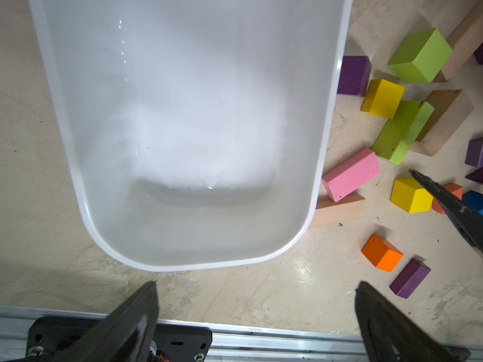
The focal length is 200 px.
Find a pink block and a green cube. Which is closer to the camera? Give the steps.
Pink block: at (359, 170), depth ~ 21.9 cm
Green cube: at (423, 53), depth ~ 17.6 cm
Comparison: 17.6 < 21.9
Closer: green cube
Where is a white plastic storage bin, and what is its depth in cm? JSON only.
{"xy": [193, 88], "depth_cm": 17.2}
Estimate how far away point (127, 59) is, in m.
0.15
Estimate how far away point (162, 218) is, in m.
0.20
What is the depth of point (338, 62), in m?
0.13
